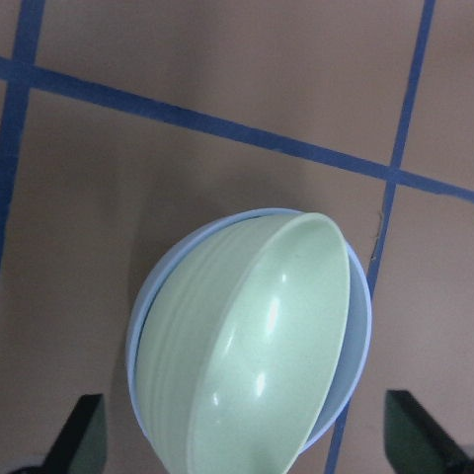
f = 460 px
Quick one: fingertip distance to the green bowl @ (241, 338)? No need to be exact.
~10 centimetres
